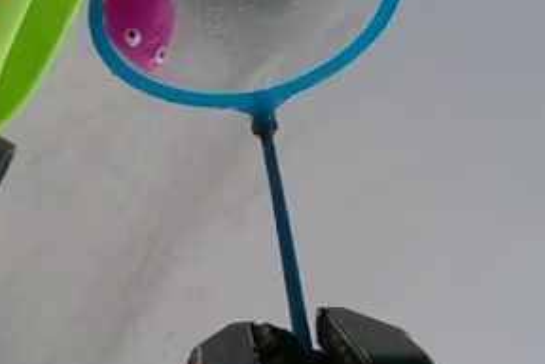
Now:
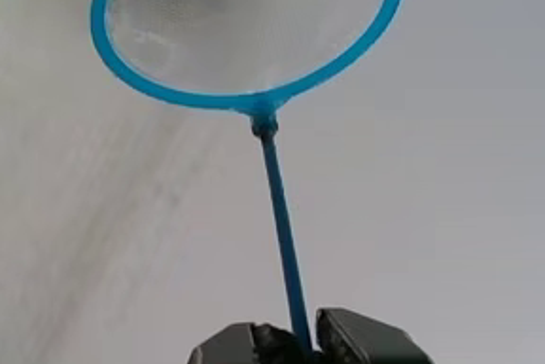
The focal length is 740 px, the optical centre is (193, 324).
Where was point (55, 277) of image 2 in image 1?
[115, 290]
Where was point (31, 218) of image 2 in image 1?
[93, 233]
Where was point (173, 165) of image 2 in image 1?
[233, 184]
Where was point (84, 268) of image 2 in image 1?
[143, 282]
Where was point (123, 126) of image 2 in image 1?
[187, 145]
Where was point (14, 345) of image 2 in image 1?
[72, 356]
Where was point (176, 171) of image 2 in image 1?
[237, 190]
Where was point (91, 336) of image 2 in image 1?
[147, 349]
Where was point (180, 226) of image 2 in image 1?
[239, 244]
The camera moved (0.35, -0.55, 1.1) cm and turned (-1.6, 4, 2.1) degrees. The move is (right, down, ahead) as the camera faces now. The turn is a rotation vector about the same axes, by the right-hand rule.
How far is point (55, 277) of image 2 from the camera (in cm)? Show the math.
In image 1: (115, 290)
Lens distortion: small
Corrected for the turn = (115, 290) rotated by (1.6, -4, -2.1) degrees = (61, 273)
Disparity in x = 61 - 55 = 6 px, too small to triangulate
Depth ≈ 81.6 cm
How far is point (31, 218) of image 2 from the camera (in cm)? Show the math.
In image 1: (93, 233)
Lens distortion: small
Corrected for the turn = (93, 233) rotated by (1.6, -4, -2.1) degrees = (36, 215)
Disparity in x = 36 - 31 = 5 px, too small to triangulate
Depth ≈ 78.7 cm
